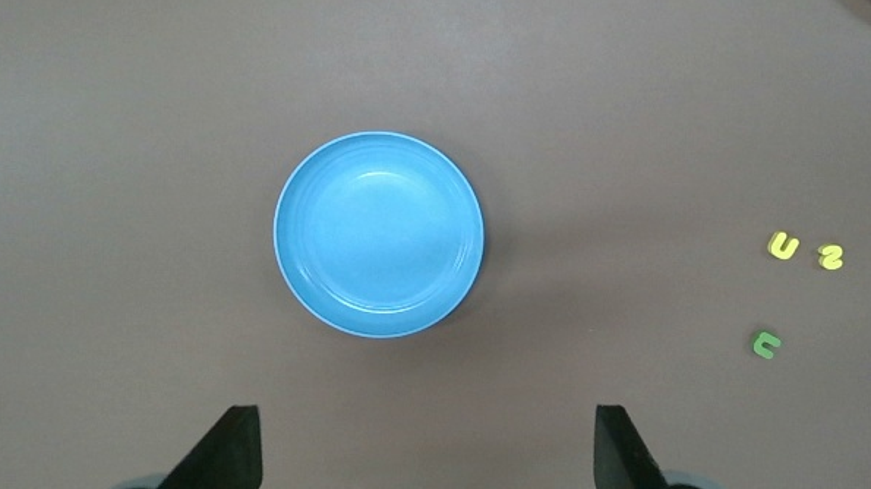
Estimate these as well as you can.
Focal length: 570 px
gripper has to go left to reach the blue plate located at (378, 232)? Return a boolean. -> true
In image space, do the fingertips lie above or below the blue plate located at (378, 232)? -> below
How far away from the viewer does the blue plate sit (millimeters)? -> about 551mm
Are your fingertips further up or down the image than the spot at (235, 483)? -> up
